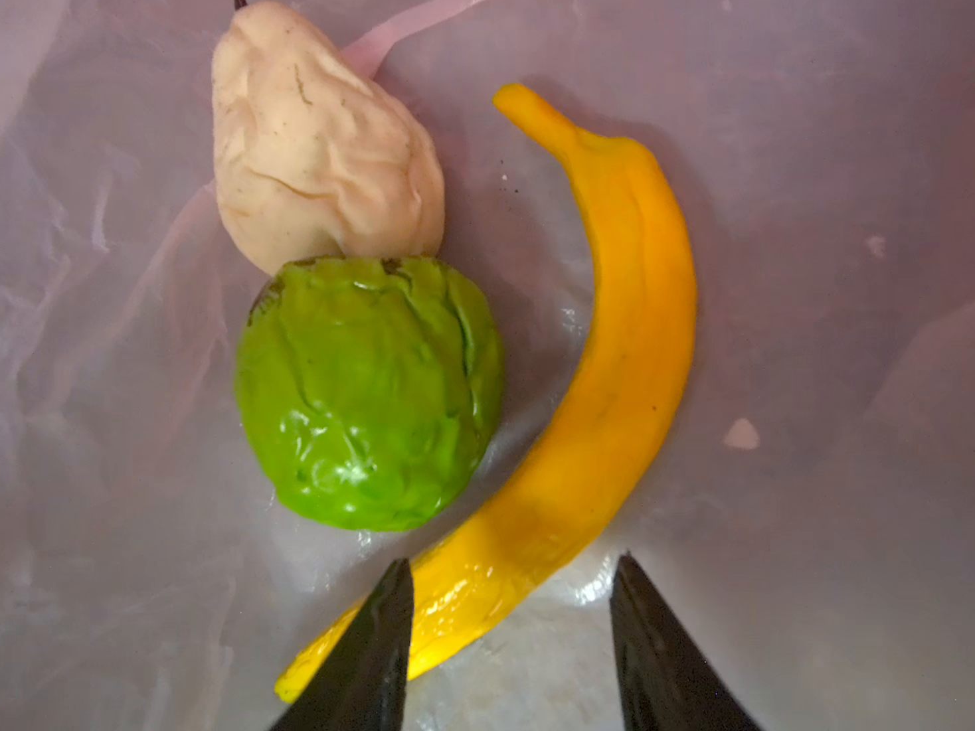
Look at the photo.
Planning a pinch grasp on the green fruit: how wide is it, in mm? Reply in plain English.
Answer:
The green fruit is approximately 70 millimetres in width.
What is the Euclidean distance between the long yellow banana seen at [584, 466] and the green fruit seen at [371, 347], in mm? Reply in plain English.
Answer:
A straight line from the long yellow banana seen at [584, 466] to the green fruit seen at [371, 347] would be 62 millimetres long.
